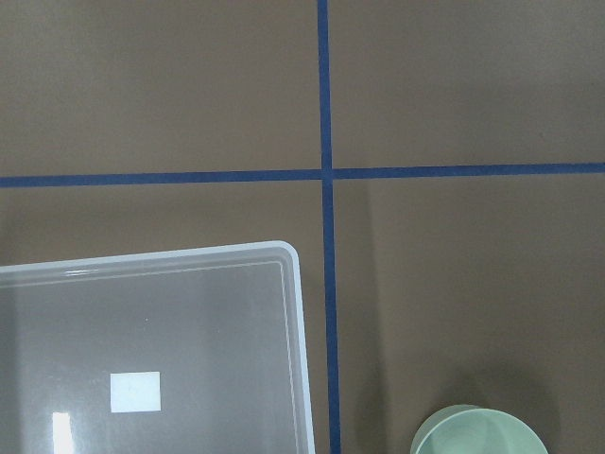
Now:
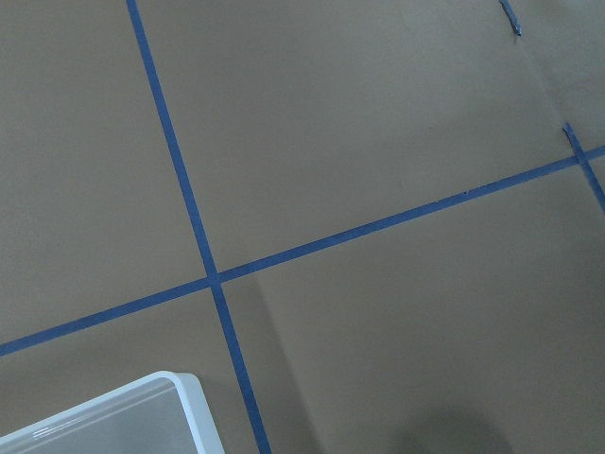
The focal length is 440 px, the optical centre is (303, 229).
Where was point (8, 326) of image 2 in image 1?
[127, 159]
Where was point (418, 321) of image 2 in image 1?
[512, 274]
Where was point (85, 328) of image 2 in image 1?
[196, 183]
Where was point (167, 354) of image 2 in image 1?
[266, 230]
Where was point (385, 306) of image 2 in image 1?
[485, 251]
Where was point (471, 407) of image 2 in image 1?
[535, 368]
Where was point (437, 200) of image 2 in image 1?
[573, 162]
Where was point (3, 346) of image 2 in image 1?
[118, 176]
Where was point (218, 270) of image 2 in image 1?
[333, 167]
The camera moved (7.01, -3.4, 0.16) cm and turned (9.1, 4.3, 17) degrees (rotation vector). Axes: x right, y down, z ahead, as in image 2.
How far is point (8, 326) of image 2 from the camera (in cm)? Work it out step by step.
In image 1: (127, 159)
Lens distortion: small
Without the rotation = (127, 159) rotated by (-9.1, -4.3, -17) degrees = (86, 288)
Parallax in x = 86 − 8 = 78 px
Pixels from centre = 86 − 303 = -217 px
Depth = (focal length × move right − pixels from centre × move ahead) / parallax = (440 × 7.01 − (-217) × 0.16) / 78 = (3084.4 − (-34.72)) / 78 = 3119.12 / 78 = 40.0 cm
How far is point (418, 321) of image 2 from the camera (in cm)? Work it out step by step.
In image 1: (512, 274)
Lens distortion: small
Without the rotation = (512, 274) rotated by (-9.1, -4.3, -17) degrees = (491, 284)
Parallax in x = 491 − 418 = 73 px
Pixels from centre = 491 − 303 = 188 px
Depth = (focal length × move right − pixels from centre × move ahead) / parallax = (440 × 7.01 − 188 × 0.16) / 73 = (3084.4 − 30.08) / 73 = 3054.32 / 73 = 41.8 cm
